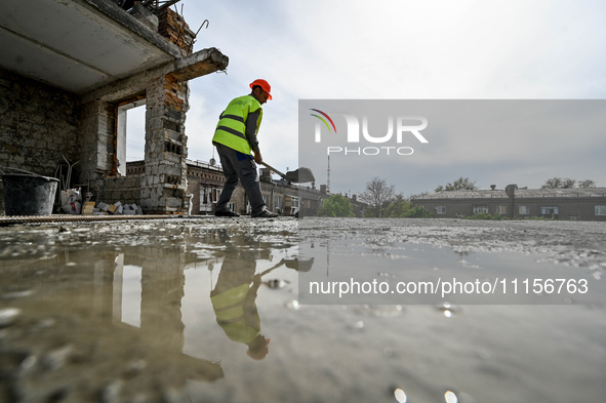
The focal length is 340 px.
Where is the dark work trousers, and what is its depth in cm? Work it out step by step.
Location: (242, 174)
Edge pixels: (220, 144), (255, 215)
Size in pixels = sqrt((255 - 220)^2 + (215 - 144)^2) = 79 px
Physical size: about 87.6 cm
Depth = focal length * physical size / size in pixels = 340 * 87.6 / 79 = 377.0 cm
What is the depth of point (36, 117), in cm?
507.2
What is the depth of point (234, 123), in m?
3.683
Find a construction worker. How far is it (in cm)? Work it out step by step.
Location: (241, 149)
Edge pixels: (238, 215), (251, 82)
Size in pixels = sqrt((251 - 238)^2 + (215 - 82)^2) = 134 px
Physical size: about 145.6 cm
Depth = focal length * physical size / size in pixels = 340 * 145.6 / 134 = 369.4 cm
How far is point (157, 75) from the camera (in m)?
4.835
